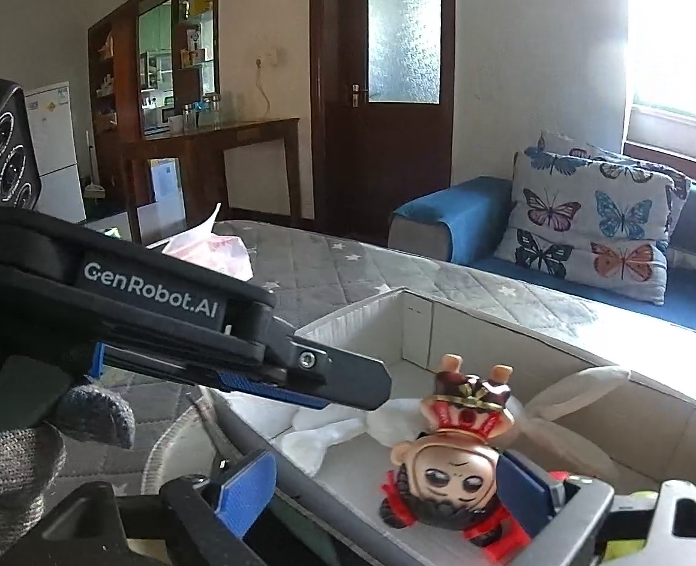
Looking through the camera, pixel (673,512) is about six centimetres away.
Comparing how far pixel (231,349) and pixel (324,210) are from the camera, the nearer is pixel (231,349).
Subtracting the depth of pixel (659,323) from that of pixel (174,215) gives three hundred two centimetres.
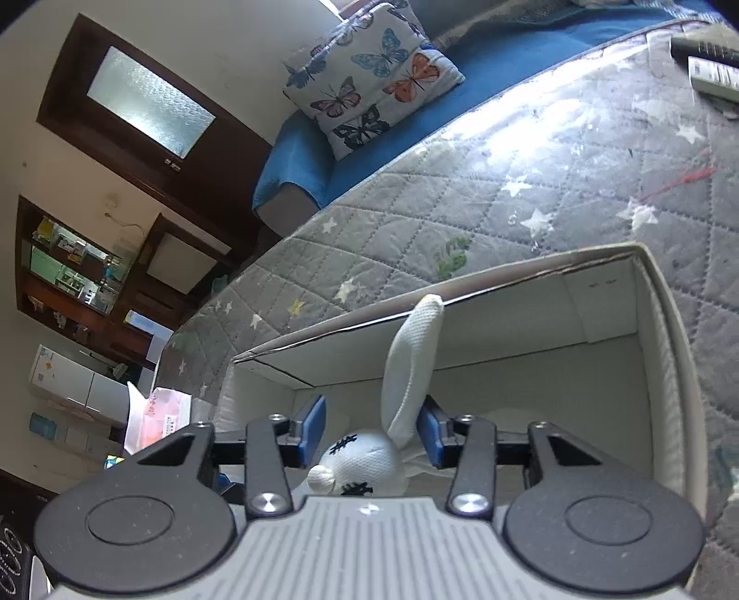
Looking through the camera, pixel (99,388) is about three hundred five centimetres away.
Comparing how far pixel (496,151) and pixel (566,271) are from the camera, the nearer is pixel (566,271).
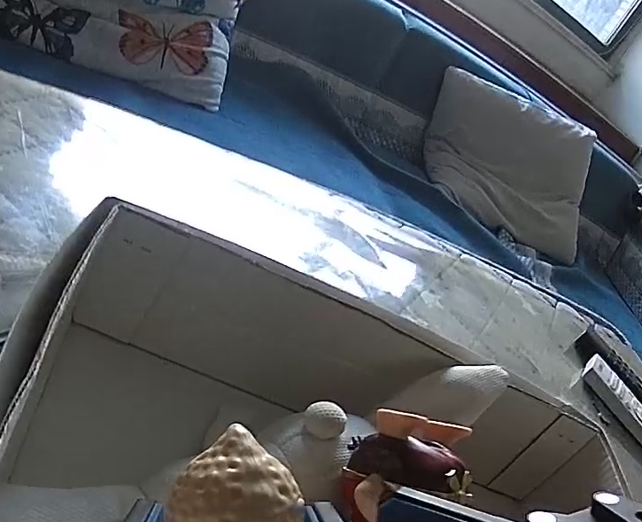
Looking through the camera, pixel (478,151) is about one hundred ninety-three centimetres away.
Comparing how far pixel (603,311) and pixel (11,401) are from the camera, the nearer is pixel (11,401).
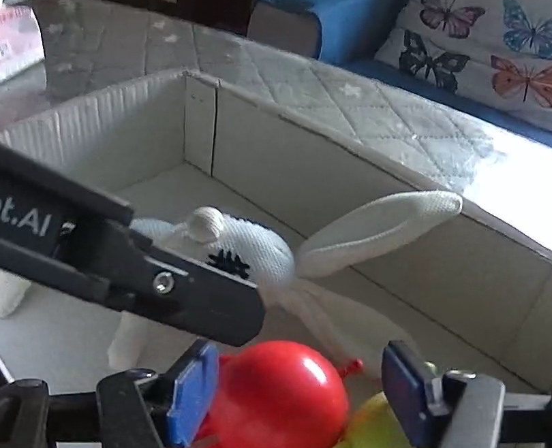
Looking through the camera, pixel (270,319) is about twenty-four centimetres away.
Comparing how far pixel (222,400) and pixel (492,250) are from the camera, the nearer is pixel (222,400).
